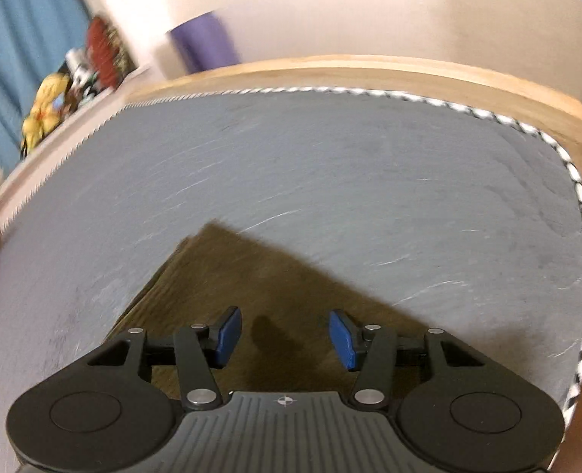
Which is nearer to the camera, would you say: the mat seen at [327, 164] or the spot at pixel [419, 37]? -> Looks like the mat seen at [327, 164].
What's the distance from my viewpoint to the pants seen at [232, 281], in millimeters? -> 201 millimeters or so.
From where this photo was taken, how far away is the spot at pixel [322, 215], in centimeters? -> The spot at pixel [322, 215] sits about 24.1 centimeters away.
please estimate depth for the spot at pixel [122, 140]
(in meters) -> Roughly 0.676 meters from the viewpoint.
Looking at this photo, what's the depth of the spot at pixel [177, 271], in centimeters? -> 23.6 centimeters or so.
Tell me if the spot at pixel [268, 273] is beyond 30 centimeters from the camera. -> nope
